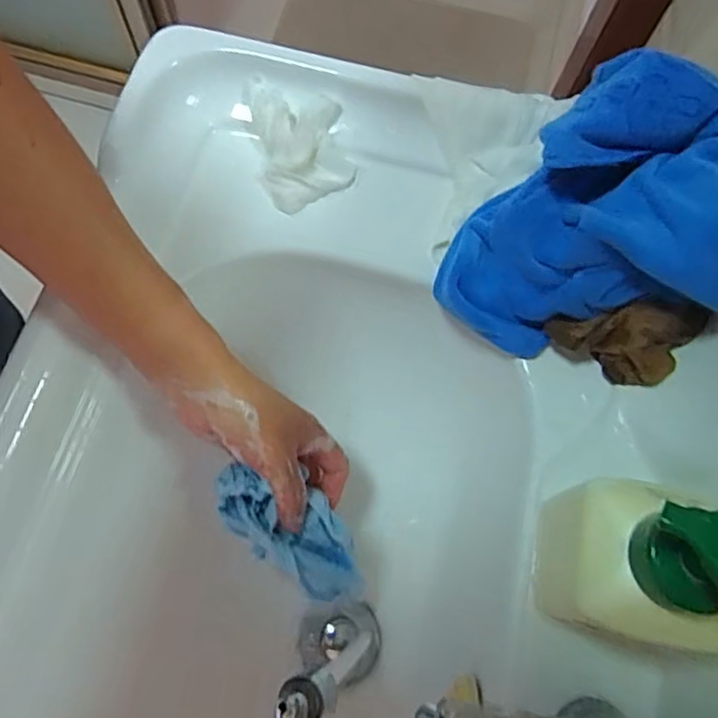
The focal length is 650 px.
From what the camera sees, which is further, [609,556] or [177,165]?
[177,165]

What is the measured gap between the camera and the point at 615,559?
0.332m

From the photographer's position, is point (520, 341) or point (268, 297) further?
point (268, 297)

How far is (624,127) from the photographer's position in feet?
1.269

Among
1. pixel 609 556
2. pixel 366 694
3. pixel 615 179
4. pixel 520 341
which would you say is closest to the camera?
pixel 609 556

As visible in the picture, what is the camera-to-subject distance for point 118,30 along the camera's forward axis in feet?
4.061

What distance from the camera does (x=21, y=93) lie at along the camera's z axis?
32.5 cm

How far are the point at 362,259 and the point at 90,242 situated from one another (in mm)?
204

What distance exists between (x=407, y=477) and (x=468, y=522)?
0.060 meters

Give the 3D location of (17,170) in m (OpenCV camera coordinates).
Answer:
(-0.181, -0.100, 0.337)

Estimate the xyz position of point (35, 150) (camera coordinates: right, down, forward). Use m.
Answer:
(-0.172, -0.110, 0.335)

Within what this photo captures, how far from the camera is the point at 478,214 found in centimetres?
45.6

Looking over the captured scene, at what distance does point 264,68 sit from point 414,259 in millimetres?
190

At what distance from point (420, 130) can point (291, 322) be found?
186 mm

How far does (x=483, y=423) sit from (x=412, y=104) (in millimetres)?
256

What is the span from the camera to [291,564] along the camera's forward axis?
452 millimetres

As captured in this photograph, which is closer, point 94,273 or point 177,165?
point 94,273

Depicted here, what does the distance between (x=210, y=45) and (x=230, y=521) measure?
356 mm

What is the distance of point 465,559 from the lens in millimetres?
538

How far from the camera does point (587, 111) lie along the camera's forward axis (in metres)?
0.385

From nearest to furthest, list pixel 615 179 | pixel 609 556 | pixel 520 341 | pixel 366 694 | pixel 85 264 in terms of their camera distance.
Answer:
pixel 609 556, pixel 85 264, pixel 615 179, pixel 520 341, pixel 366 694

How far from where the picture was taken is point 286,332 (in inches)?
21.41

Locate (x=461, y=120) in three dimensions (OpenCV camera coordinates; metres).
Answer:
(0.078, -0.181, 0.480)
